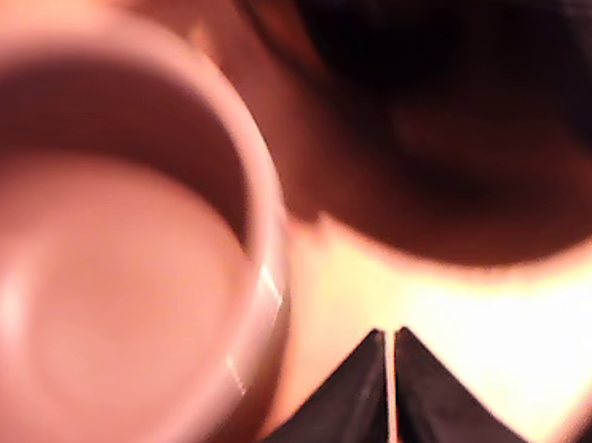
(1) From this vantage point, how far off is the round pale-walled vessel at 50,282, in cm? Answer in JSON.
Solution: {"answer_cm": 33.4}
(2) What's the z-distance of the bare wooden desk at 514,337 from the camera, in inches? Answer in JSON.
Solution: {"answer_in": 12.4}
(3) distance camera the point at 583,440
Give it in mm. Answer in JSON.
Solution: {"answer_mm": 294}
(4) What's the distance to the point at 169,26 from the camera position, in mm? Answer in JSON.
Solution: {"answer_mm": 392}
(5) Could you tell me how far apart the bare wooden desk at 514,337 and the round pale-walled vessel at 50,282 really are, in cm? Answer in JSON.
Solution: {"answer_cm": 20.7}
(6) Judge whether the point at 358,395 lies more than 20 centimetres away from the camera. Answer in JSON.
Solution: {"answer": false}
